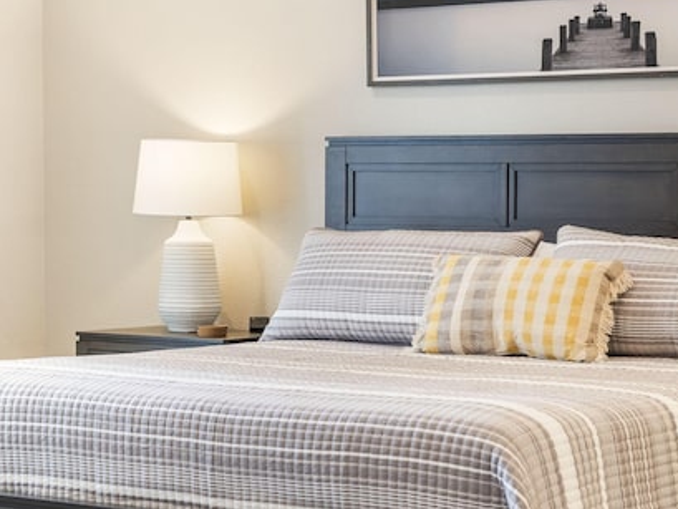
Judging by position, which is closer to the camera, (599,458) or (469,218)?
(599,458)

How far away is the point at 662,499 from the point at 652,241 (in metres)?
1.25

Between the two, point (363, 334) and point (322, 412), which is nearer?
point (322, 412)

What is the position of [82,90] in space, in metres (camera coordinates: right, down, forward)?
(-0.96, -0.61, 5.42)

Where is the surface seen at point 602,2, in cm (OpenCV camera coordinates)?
(79, -75, 439)

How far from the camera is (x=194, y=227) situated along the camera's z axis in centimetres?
491

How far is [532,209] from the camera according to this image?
4409mm

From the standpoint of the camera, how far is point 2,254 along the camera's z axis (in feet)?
17.5

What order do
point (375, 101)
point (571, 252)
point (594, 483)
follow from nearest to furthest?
1. point (594, 483)
2. point (571, 252)
3. point (375, 101)

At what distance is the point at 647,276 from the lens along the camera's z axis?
12.2ft

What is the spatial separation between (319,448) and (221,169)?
7.63 ft

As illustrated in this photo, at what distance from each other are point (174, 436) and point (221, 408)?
0.37 feet

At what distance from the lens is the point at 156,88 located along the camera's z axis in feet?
17.2

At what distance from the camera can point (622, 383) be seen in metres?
3.08

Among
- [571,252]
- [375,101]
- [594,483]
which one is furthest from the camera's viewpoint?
[375,101]

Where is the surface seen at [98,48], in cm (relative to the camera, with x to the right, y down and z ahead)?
(-89, -76, 538)

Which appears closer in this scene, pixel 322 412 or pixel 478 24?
pixel 322 412

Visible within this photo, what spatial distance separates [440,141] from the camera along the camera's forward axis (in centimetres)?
459

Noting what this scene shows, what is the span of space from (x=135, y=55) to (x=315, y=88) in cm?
78

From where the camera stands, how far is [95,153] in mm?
5392

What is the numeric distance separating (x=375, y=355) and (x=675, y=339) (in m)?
0.75

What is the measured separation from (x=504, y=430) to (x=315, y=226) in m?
2.51

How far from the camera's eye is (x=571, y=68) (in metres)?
4.45
